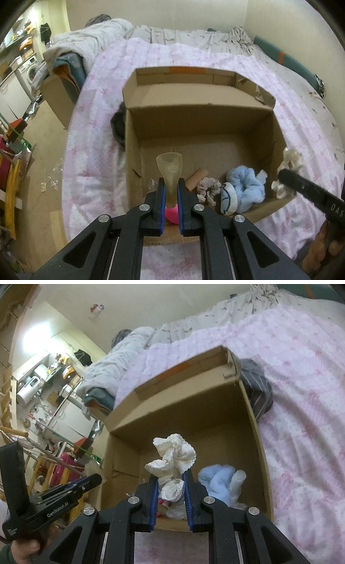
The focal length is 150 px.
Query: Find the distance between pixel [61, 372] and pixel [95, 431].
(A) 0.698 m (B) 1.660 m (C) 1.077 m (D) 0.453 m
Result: B
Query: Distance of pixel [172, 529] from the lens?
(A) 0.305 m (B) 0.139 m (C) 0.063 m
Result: B
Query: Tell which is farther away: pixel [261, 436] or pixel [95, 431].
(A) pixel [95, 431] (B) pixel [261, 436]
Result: A
